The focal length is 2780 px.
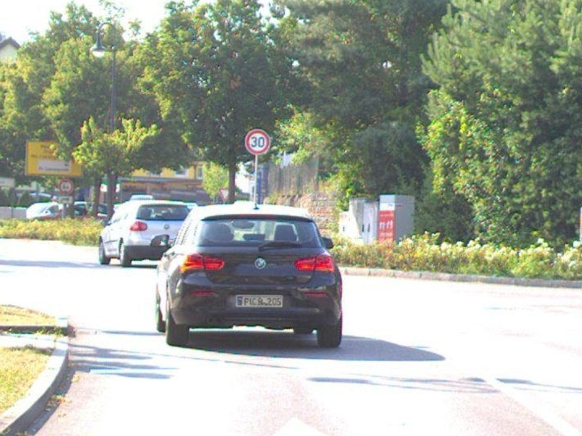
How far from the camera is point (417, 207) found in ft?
214

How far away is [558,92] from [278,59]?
38.8 feet

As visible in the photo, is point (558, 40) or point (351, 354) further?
point (558, 40)

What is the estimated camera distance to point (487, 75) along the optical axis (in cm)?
6043

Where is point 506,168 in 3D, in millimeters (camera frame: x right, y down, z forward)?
(4638, -1059, 59965)

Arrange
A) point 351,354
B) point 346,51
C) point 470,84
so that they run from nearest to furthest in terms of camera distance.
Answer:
point 351,354, point 470,84, point 346,51

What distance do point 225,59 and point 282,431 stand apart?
50589 mm

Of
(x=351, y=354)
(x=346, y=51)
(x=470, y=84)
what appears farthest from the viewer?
(x=346, y=51)

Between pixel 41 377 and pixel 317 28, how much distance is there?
161ft

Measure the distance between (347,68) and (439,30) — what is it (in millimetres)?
2471

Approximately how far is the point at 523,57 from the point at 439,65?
37.2 feet

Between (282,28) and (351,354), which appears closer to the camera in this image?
(351,354)

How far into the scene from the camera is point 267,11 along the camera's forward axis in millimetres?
68697

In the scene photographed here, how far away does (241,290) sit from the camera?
1066 inches

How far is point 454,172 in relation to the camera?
62696mm

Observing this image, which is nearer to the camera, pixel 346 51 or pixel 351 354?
pixel 351 354

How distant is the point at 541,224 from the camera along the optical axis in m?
59.1

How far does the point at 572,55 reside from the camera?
5639 centimetres

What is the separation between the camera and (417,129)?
219 feet

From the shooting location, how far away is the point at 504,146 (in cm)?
6041

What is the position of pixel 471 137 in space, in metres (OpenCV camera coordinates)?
(3.98, -1.78, 61.52)

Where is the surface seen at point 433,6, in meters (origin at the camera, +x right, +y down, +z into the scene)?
(3.50, -5.15, 68.12)

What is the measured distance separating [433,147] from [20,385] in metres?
47.0
